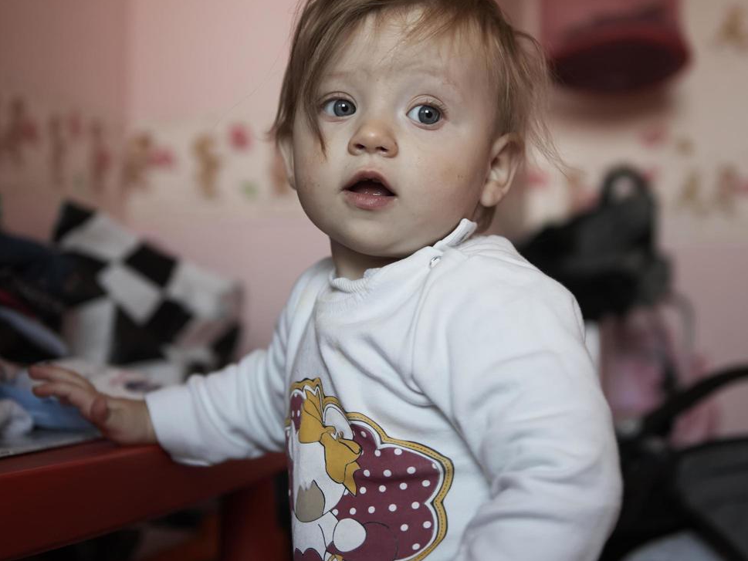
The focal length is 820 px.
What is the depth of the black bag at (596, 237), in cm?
163.3
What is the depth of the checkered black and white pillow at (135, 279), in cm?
127.3
